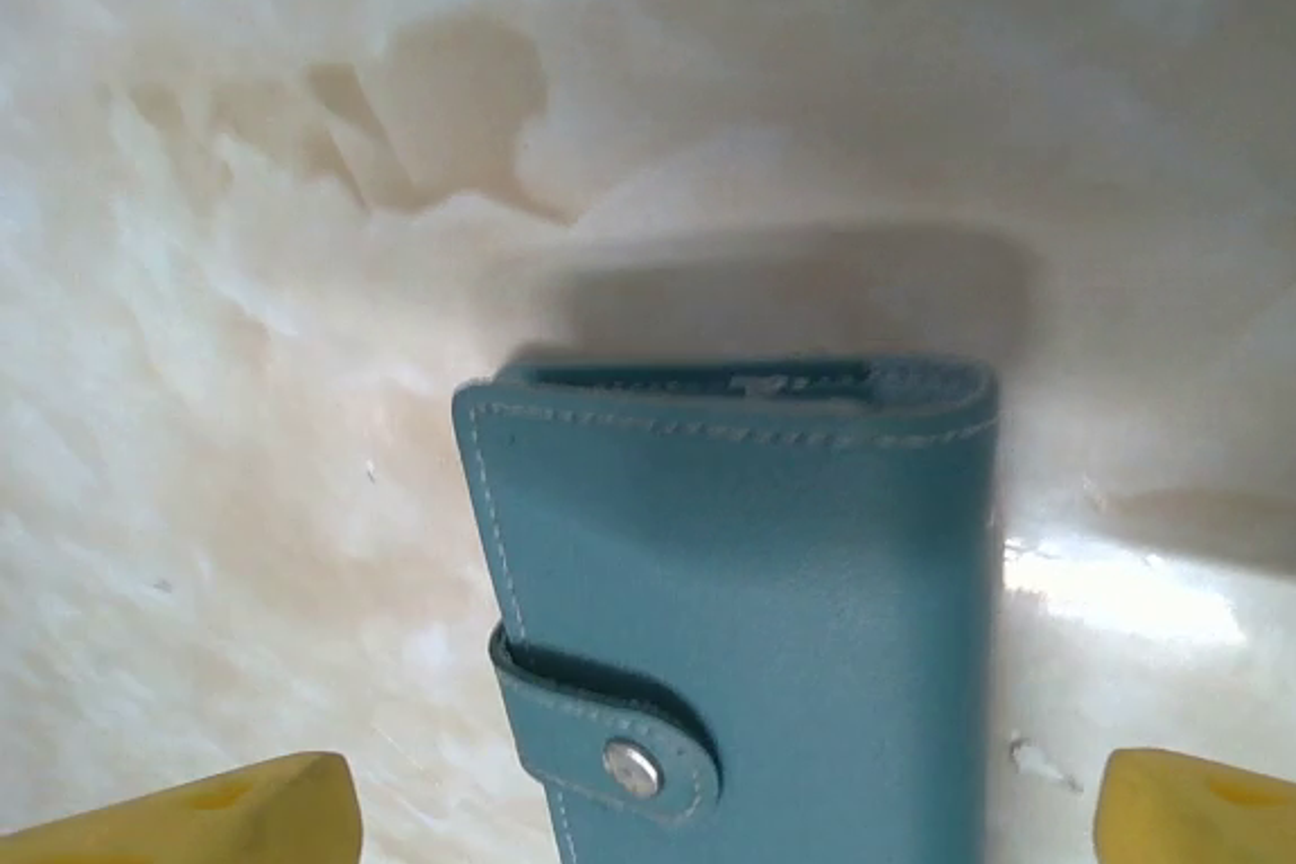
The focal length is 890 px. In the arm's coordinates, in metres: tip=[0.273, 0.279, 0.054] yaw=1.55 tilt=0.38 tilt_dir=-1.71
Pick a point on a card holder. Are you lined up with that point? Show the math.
Card holder: at (759, 655)
Spot straight below the gripper: (785, 685)
Offset right in the image ≈ -0.004 m
Offset up in the image ≈ 0.004 m
Image right, in the arm's axes = (cos(yaw), sin(yaw)) = (cos(1.55), sin(1.55)) = (0.021, 1.000)
Image up, in the arm's axes = (-sin(yaw), cos(yaw)) = (-1.000, 0.021)
Move = offset right * image right + offset up * image up = -0.004 * (0.021, 1.000) + 0.004 * (-1.000, 0.021) = (-0.004, -0.004) m
Goal = tip + move = (0.273, 0.279) + (-0.004, -0.004) = (0.269, 0.275) m
Length of the move = sqrt((-0.004)^2 + (-0.004)^2) = 0.006 m
Lined up (within 0.02 m)? 0.006 < 0.02, so yes
